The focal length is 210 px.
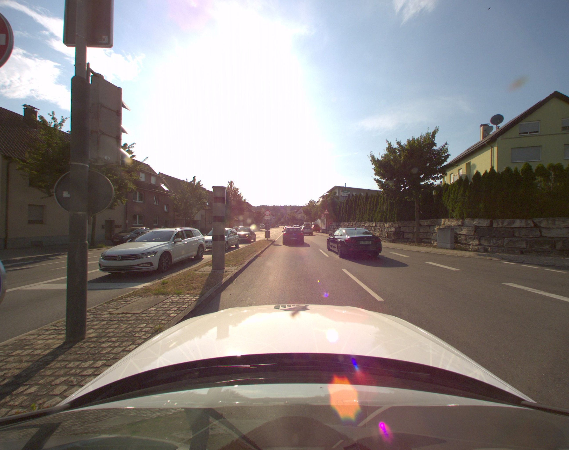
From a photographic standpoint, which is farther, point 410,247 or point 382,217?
point 382,217

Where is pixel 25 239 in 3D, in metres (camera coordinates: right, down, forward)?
(-18.47, 1.11, 14.93)

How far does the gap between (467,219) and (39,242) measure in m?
28.8

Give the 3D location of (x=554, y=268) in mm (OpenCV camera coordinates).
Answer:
(8337, 1383, 6675)

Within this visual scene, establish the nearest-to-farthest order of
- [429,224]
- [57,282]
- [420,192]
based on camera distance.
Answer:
[57,282], [420,192], [429,224]

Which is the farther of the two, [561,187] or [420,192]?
[420,192]

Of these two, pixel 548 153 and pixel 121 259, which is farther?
pixel 548 153

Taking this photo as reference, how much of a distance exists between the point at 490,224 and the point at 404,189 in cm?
487

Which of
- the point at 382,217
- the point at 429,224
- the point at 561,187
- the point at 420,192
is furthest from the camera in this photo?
the point at 382,217

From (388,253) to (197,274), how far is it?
9021 millimetres

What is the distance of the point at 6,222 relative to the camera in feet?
46.0

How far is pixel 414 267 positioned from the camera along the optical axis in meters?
7.51

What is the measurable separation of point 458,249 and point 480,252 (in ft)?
3.66

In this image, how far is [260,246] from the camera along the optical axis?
14.6 metres

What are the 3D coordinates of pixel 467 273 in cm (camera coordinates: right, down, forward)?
(528, 146, 630)

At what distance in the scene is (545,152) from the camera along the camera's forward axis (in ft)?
69.1

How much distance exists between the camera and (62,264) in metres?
9.37

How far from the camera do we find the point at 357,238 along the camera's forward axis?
8.92m

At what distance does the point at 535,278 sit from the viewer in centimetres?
553

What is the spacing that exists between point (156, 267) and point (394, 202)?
1826 centimetres

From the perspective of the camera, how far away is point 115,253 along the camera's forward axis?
21.1 ft

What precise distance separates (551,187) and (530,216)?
154 cm

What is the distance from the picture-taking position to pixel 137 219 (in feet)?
82.9
